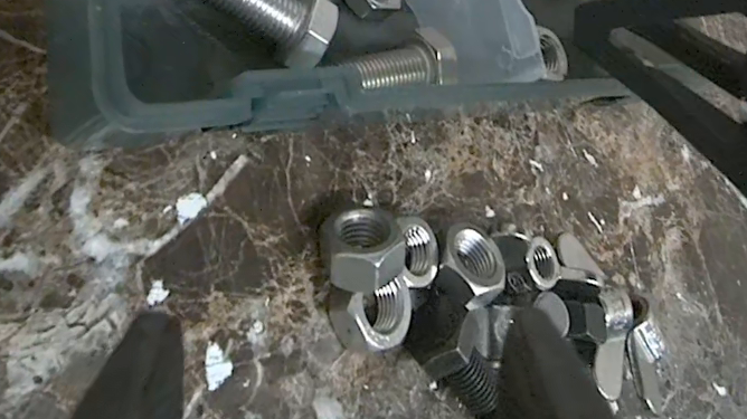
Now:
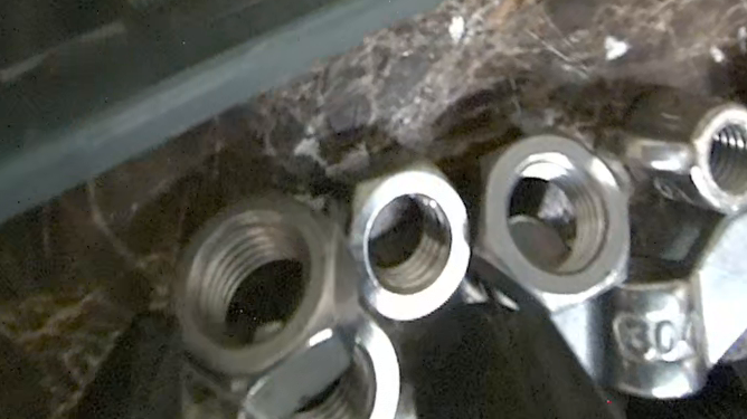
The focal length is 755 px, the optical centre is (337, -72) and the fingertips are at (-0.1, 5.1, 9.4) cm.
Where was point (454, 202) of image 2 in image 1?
[432, 242]
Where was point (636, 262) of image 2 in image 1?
[506, 293]
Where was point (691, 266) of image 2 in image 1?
[530, 302]
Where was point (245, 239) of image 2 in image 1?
[356, 221]
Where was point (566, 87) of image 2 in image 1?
[472, 219]
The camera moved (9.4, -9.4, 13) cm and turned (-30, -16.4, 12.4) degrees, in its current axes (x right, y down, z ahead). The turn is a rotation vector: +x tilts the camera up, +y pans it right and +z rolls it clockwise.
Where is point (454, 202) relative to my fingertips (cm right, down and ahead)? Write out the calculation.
In image 1: (432, 242)
Lens distortion: small
Without the rotation = (432, 242) rotated by (30, 16.4, -12.4) degrees = (680, -214)
Parallax in y = -214 − 202 = -416 px
Pixels from centre = -214 − (-72) = -142 px
Depth = (focal length × move down − pixels from centre × move ahead) / parallax = (755 × (-9.4) − (-142) × 13) / (-416) = (-7097 − (-1846)) / (-416) = -5251 / (-416) = 12.6 cm
Right of the camera ≈ 2.0 cm
Down from the camera ≈ 4.3 cm
From the fingertips = (right, down, depth) − fingertips = (2.0, 4.3, 12.6) − (-0.1, 5.1, 9.4) = (2.1, -0.8, 3.2) cm
Would closing now pinch that exact spot? no
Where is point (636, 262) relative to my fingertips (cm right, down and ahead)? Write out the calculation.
In image 1: (506, 293)
Lens distortion: small
Without the rotation = (506, 293) rotated by (30, 16.4, -12.4) degrees = (766, -180)
Parallax in y = -180 − 262 = -442 px
Pixels from centre = -180 − (-72) = -108 px
Depth = (focal length × move down − pixels from centre × move ahead) / parallax = (755 × (-9.4) − (-108) × 13) / (-442) = (-7097 − (-1404)) / (-442) = -5693 / (-442) = 12.9 cm
Right of the camera ≈ 5.1 cm
Down from the camera ≈ 5.4 cm
From the fingertips = (right, down, depth) − fingertips = (5.1, 5.4, 12.9) − (-0.1, 5.1, 9.4) = (5.2, 0.3, 3.5) cm
Would closing now pinch that exact spot? no
